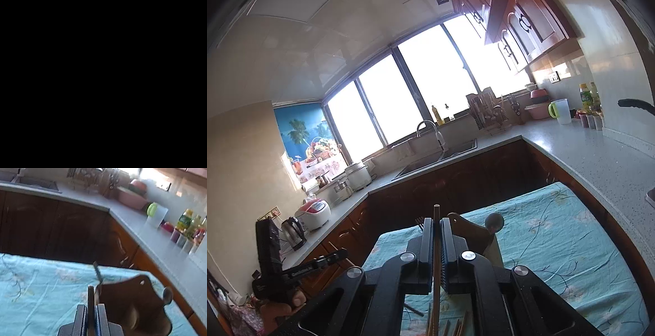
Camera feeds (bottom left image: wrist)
Prompt: How far off is pixel column 35, row 327 from whoever took this picture? Use a full sentence.
Response: Along the camera's viewing axis, pixel column 35, row 327 is 0.332 meters out.

Prompt: Depth of pixel column 145, row 309 from the viewer? Use a full sentence.
Response: The distance from the camera to pixel column 145, row 309 is 0.323 meters.

Prompt: depth from camera for pixel column 47, row 257
Use a full sentence.
Response: The depth of pixel column 47, row 257 is 1.310 meters.

